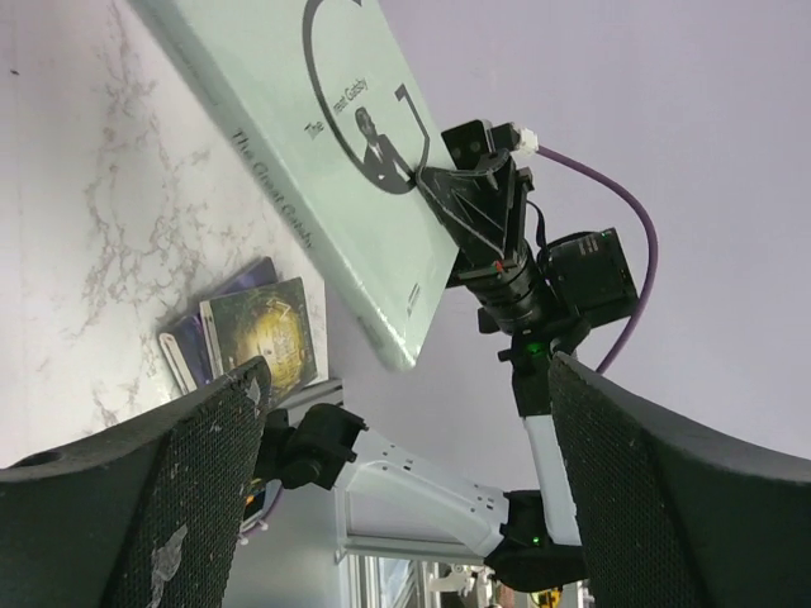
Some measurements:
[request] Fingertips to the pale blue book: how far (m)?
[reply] 0.131 meters
